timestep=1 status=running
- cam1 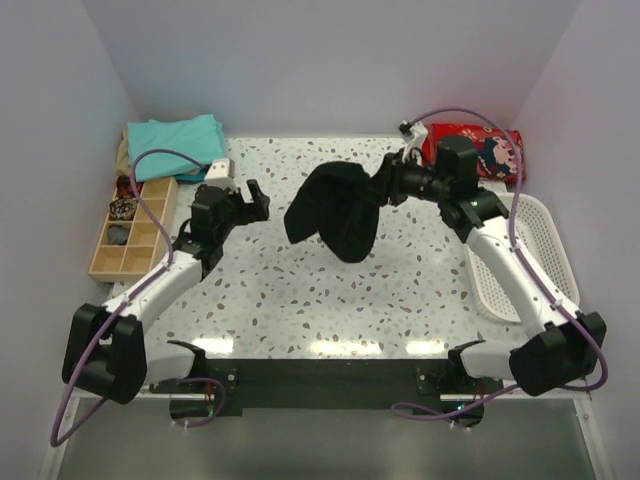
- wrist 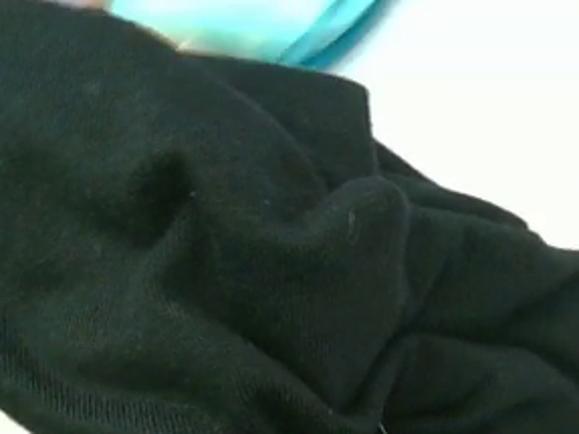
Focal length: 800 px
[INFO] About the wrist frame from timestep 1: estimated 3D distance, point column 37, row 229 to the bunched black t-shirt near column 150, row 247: 1.8 centimetres
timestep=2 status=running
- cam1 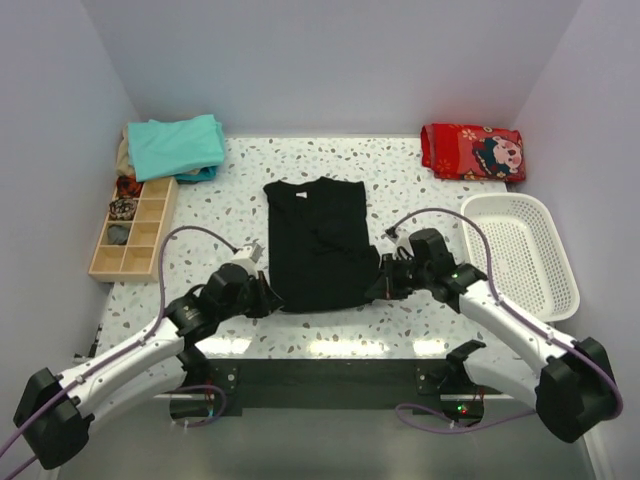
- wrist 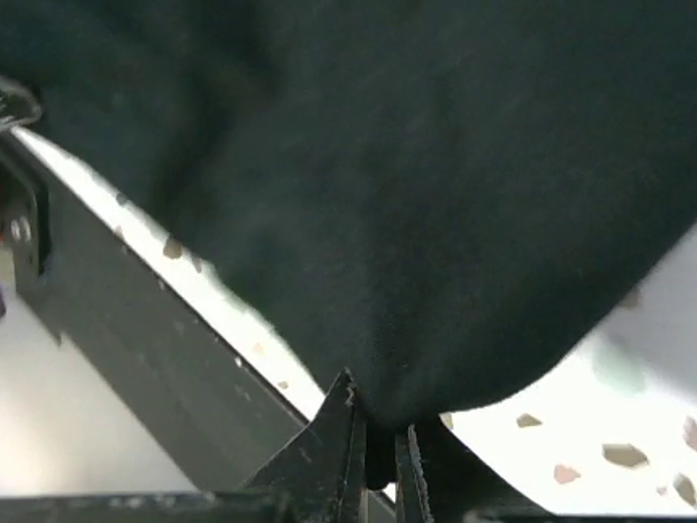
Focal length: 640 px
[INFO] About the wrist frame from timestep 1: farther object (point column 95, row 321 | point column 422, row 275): Point column 422, row 275
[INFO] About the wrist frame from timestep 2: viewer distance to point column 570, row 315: 17.4 centimetres
